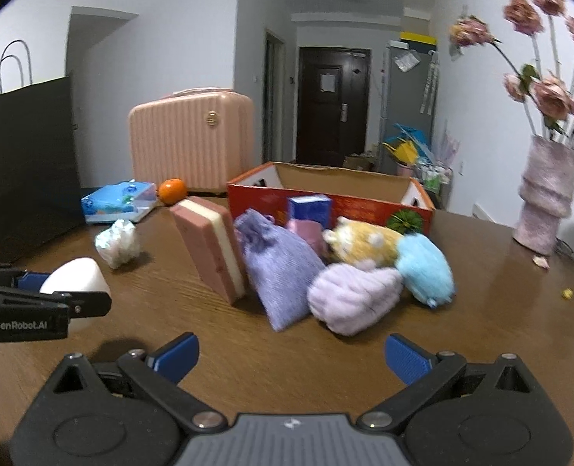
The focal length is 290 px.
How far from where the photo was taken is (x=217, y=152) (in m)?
0.597

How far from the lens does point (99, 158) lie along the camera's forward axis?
336.9cm

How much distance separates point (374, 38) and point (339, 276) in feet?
16.207

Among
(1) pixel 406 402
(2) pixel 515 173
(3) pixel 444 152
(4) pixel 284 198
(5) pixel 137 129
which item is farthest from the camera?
(3) pixel 444 152

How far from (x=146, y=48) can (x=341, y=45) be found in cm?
297.3

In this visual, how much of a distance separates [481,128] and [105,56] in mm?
4167

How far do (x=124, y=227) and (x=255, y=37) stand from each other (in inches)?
131.71

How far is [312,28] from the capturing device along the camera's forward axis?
392.1 centimetres

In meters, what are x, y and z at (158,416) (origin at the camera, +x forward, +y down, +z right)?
(0.049, 0.039, -0.029)

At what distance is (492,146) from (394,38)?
147.58 inches

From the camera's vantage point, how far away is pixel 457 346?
232 millimetres

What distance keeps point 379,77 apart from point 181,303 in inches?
191.08

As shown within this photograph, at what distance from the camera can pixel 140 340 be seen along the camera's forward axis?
0.237 meters

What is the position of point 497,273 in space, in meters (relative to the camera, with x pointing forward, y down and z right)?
(0.364, 0.053, 0.332)

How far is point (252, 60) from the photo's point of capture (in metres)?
2.860

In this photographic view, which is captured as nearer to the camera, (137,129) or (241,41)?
(137,129)

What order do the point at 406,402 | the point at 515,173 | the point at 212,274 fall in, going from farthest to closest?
1. the point at 515,173
2. the point at 212,274
3. the point at 406,402

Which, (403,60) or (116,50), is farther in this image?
(116,50)

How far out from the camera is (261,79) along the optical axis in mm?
3223

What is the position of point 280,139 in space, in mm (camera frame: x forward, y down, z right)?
(4145, -1396, -99)

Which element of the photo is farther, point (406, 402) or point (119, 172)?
point (119, 172)

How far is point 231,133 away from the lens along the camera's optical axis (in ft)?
1.920

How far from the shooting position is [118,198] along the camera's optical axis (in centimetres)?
49.6
